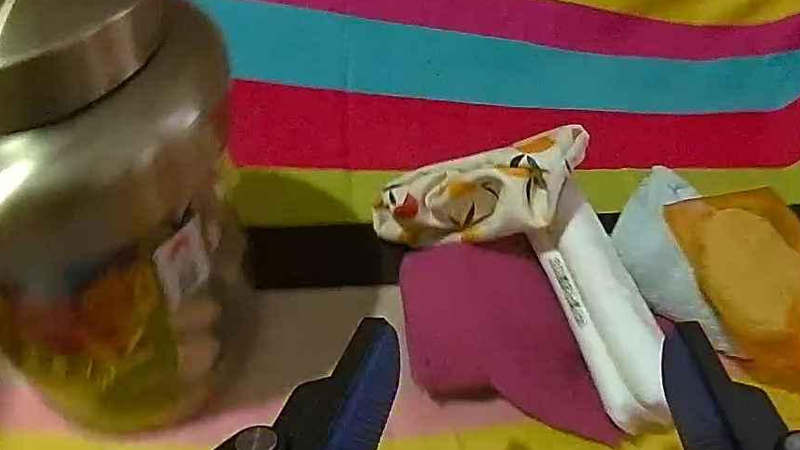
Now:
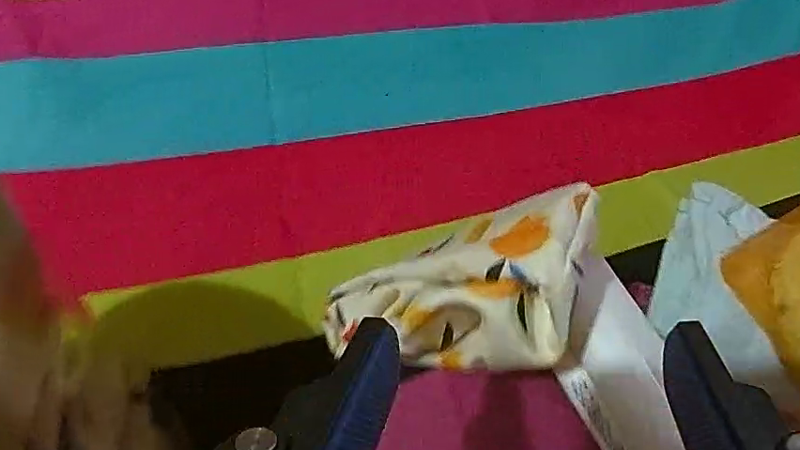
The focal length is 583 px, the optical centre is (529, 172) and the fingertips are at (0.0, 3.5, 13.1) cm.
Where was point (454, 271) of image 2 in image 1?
[486, 163]
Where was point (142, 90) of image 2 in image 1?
[250, 27]
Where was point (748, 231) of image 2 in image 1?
[688, 197]
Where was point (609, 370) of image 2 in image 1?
[577, 253]
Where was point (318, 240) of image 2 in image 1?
[368, 162]
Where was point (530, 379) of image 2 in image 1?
[519, 256]
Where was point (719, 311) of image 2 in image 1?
[659, 240]
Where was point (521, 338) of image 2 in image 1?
[525, 207]
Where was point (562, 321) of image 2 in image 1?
[552, 204]
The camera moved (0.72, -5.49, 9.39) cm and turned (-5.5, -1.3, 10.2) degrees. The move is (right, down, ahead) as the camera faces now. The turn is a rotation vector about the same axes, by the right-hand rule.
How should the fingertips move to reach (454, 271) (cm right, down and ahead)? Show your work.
Same point in image 1: (486, 163)
Lens distortion: small
Without the rotation = (486, 163) rotated by (5.5, 1.3, -10.2) degrees = (493, 114)
Parallax in y = 114 - 271 = -157 px
Pixels from centre = 114 - 172 = -58 px
Depth = (focal length · move down - pixels from centre · move ahead) / parallax = (583 · (-5.49) - (-58) · 9.39) / (-157) = (-3200.67 - (-544.62)) / (-157) = -2656.05 / (-157) = 16.9 cm
Right of the camera = (x - centre x) · depth / focal length = (454 - 529) · 16.9 / 583 = -2.2 cm
Down from the camera = (y - centre y) · depth / focal length = (271 - 172) · 16.9 / 583 = 2.9 cm
Offset = (right, down, depth) - fingertips = (-2.2, 2.9, 16.9) - (0.0, 3.5, 13.1) = (-2.2, -0.6, 3.8) cm
Would closing now pinch that exact spot? no
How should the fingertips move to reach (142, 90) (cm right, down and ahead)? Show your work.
Same point in image 1: (250, 27)
Lens distortion: too large to triangulate
Depth ≈ 26.4 cm
Right of the camera ≈ -21.2 cm
Down from the camera ≈ -4.4 cm
Offset = (right, down, depth) - fingertips = (-21.2, -4.4, 26.4) - (0.0, 3.5, 13.1) = (-21.2, -7.9, 13.3) cm
Would closing now pinch that exact spot? no
